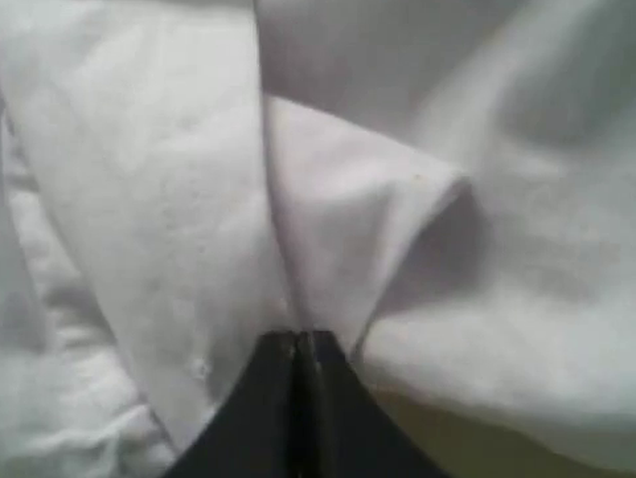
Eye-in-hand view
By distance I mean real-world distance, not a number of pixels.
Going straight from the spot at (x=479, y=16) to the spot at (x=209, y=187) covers 0.07 m.
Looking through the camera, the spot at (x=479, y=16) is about 0.14 m away.
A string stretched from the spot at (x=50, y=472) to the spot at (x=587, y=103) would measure 0.12 m.
